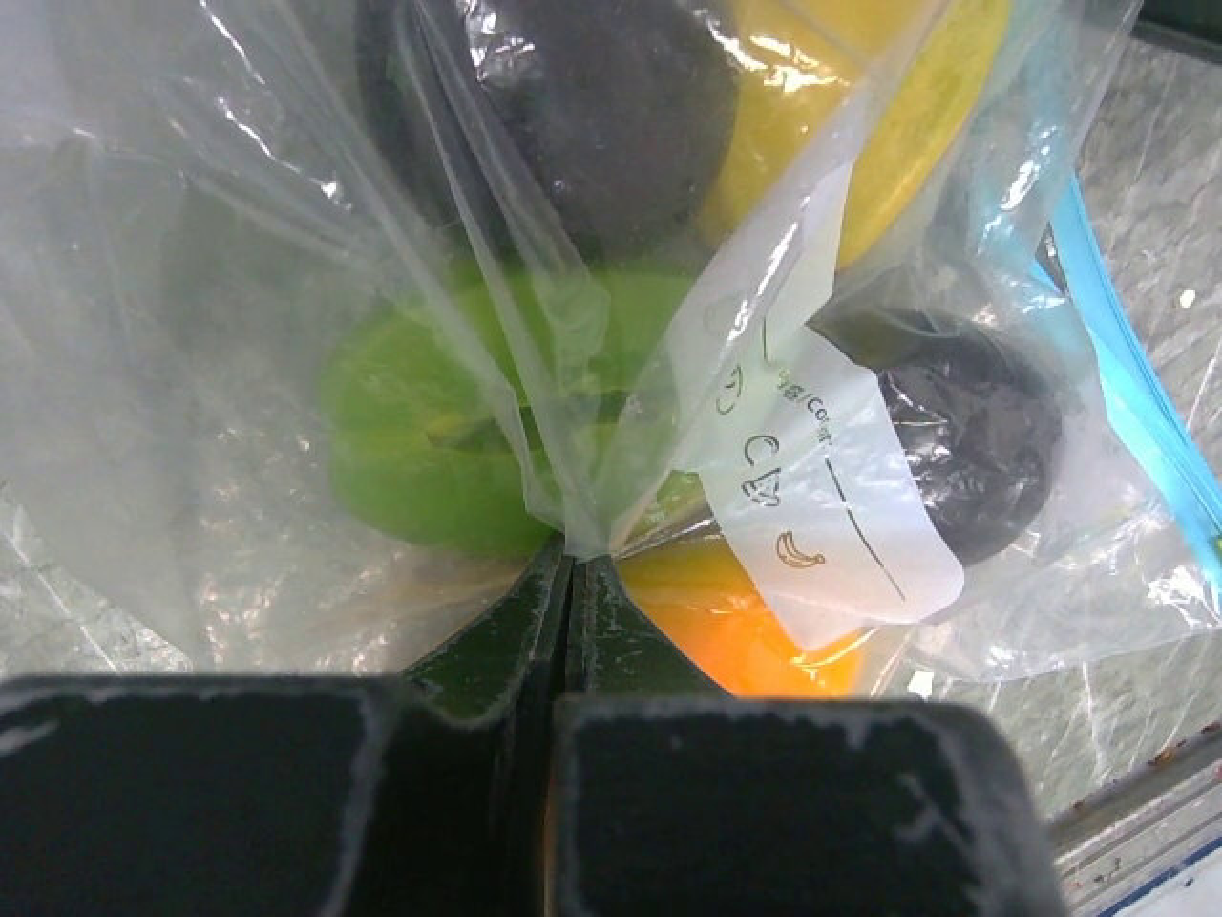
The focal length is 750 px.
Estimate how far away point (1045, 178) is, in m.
0.206
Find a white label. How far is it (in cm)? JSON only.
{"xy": [812, 495], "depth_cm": 14.8}
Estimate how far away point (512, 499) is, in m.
0.167
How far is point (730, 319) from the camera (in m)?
0.148
